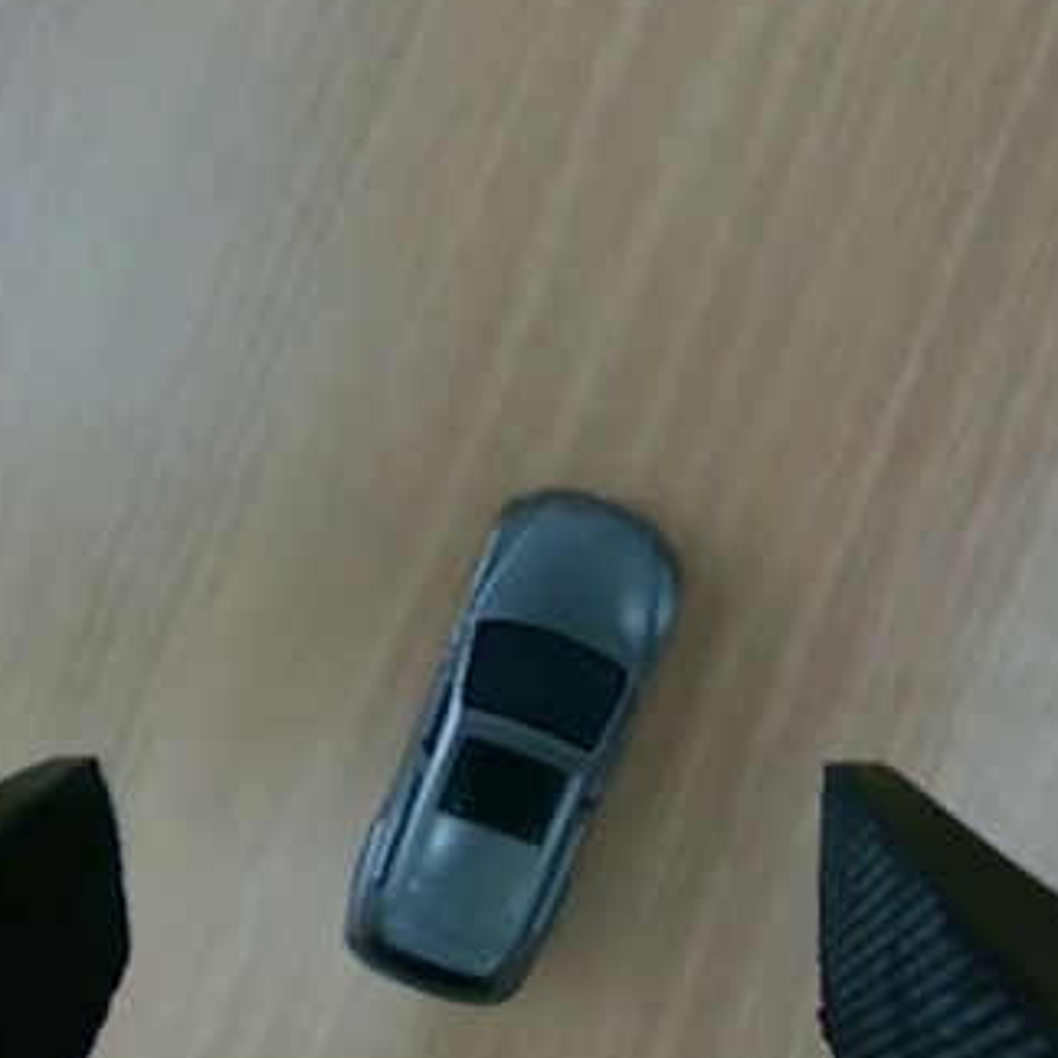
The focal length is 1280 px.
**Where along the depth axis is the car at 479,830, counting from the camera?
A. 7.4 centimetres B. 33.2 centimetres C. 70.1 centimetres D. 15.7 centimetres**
D

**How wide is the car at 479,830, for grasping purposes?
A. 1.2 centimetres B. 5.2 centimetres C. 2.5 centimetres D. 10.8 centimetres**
C

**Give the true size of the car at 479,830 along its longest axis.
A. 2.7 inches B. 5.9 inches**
A

